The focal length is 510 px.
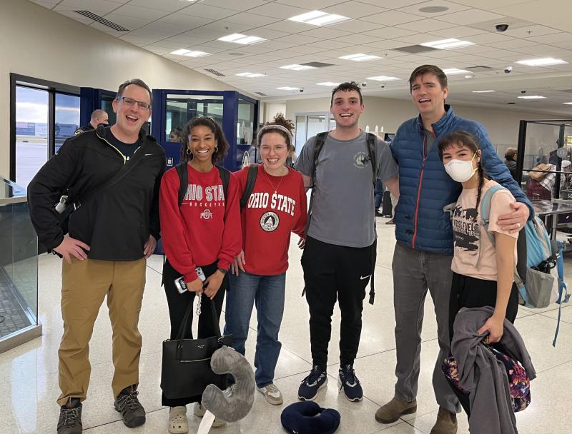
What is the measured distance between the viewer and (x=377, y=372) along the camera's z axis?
336 centimetres

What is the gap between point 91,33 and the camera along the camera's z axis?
9305 millimetres

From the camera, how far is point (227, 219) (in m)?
2.52

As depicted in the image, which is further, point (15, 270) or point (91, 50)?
point (91, 50)

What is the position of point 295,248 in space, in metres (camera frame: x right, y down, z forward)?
(0.15, 0.48, 7.75)

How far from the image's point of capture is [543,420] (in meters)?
2.85

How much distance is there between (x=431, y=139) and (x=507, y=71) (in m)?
11.4

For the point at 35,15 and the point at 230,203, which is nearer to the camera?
the point at 230,203

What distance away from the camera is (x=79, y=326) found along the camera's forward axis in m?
2.42

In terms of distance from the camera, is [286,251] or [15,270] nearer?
[286,251]

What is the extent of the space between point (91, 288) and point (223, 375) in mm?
762

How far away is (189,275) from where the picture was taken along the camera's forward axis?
2414 millimetres

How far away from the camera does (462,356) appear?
2076 mm

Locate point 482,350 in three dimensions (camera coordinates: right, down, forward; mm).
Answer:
(798, 543, 2049)

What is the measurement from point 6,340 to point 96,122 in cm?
340

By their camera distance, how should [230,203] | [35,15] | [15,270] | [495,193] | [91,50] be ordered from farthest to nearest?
[91,50] > [35,15] > [15,270] > [230,203] > [495,193]

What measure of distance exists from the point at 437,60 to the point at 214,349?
33.7 ft

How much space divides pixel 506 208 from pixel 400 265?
71cm

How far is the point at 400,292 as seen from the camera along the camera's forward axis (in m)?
2.66

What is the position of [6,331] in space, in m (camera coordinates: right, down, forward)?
(-1.94, 0.80, 3.52)

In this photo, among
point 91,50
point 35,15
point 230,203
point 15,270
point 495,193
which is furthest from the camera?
point 91,50

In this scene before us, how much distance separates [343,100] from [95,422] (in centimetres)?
210

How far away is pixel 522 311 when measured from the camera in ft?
16.1
